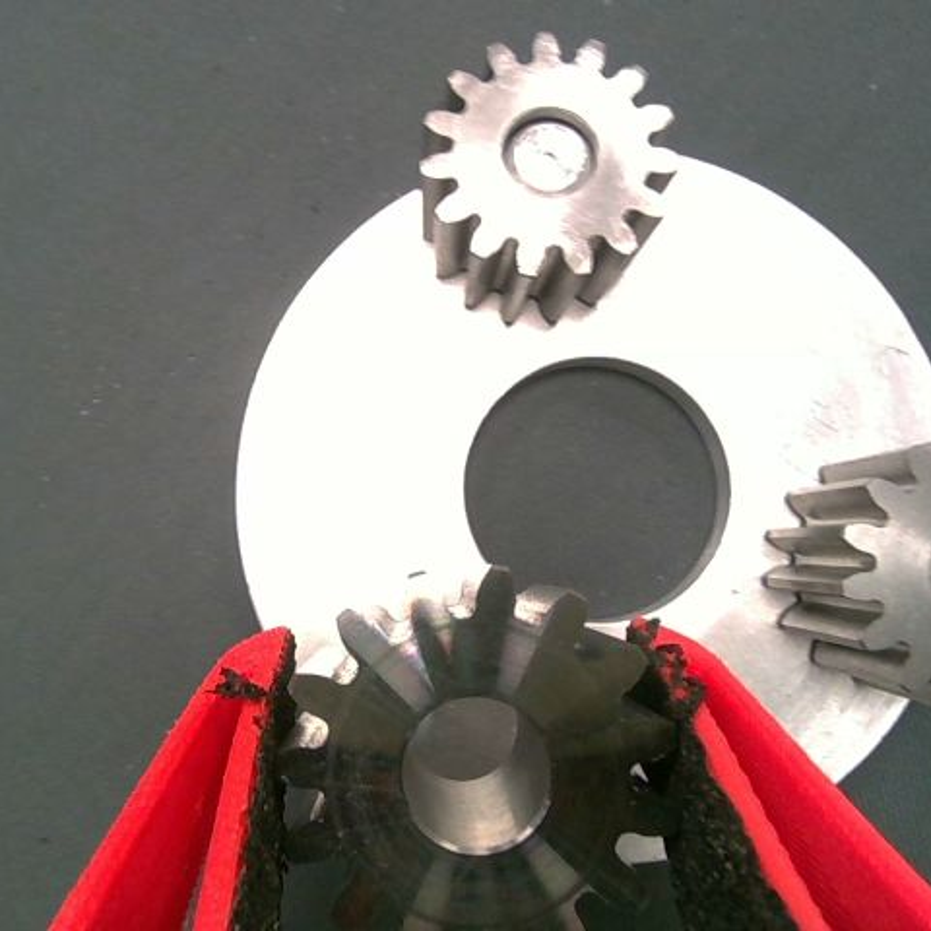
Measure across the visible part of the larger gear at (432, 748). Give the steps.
Physical size: about 4.1 cm
Edge pixels: (286, 748), (670, 748)
Size in the image = 670 - 286 = 384 px
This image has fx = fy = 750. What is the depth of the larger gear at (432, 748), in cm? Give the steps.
Distance from the camera = focal length * physical size / size in the image = 750 * 4.1 / 384 = 8.0 cm
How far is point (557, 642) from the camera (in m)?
0.079
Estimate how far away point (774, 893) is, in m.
0.063
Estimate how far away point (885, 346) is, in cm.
14.6
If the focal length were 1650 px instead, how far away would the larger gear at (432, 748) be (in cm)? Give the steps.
Distance from the camera = focal length * physical size / size in the image = 1650 * 4.1 / 384 = 17.6 cm
